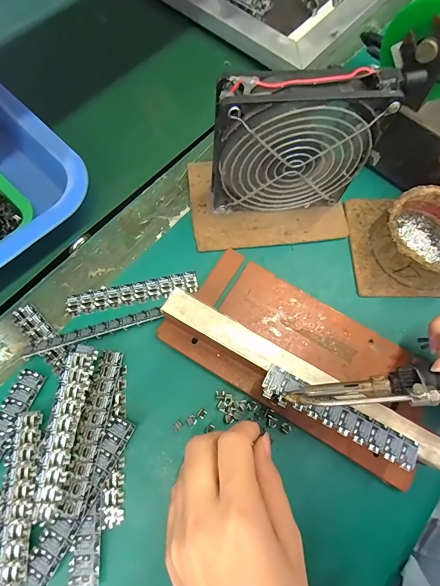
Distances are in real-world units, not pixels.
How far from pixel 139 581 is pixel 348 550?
0.485 feet

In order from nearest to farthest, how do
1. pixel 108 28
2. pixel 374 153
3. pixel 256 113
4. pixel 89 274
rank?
pixel 256 113, pixel 89 274, pixel 374 153, pixel 108 28

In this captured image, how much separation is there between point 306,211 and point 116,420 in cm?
24.3

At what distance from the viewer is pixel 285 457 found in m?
0.252

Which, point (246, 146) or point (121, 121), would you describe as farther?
point (121, 121)

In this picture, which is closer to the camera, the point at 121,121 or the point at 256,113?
the point at 256,113

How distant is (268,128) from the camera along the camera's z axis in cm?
22.3

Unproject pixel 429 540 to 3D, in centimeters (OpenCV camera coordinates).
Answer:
(14.9, 17.6, 23.9)

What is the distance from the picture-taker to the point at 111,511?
0.753ft

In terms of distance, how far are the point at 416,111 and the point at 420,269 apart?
13.5cm

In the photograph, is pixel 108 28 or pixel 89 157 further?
pixel 108 28

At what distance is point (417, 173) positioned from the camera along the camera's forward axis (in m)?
0.313

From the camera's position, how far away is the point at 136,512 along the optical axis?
0.764 ft

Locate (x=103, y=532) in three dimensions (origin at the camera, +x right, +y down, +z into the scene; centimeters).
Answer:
(-7.8, 16.0, 22.4)

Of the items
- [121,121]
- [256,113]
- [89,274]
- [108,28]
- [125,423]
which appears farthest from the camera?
[108,28]

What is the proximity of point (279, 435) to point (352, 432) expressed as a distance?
56mm

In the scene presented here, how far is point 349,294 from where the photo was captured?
11.75 inches

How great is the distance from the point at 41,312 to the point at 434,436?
0.308 meters

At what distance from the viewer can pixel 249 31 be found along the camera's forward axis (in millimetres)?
376

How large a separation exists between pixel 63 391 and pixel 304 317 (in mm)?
194

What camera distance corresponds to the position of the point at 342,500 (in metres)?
0.249

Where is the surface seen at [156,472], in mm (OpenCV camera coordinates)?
(-46, 129, 240)

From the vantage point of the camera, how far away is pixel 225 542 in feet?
0.510
